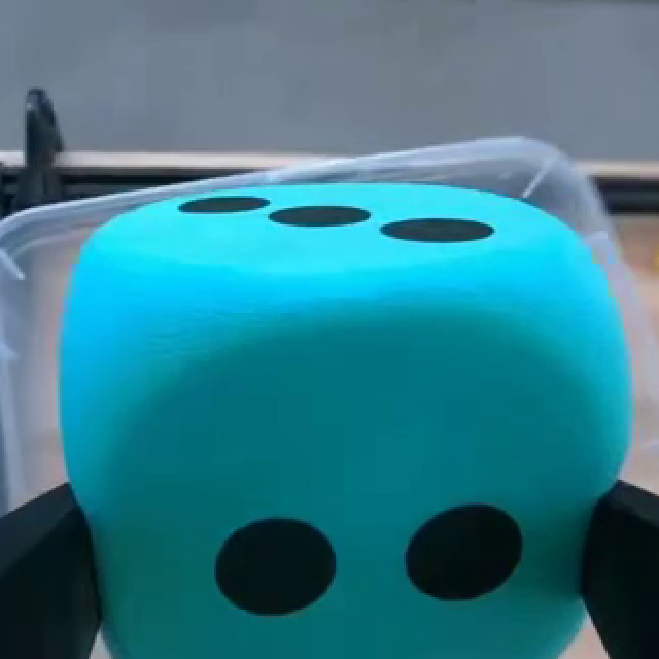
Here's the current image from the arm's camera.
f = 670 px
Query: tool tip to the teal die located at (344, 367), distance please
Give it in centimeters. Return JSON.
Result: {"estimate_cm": 3.8}
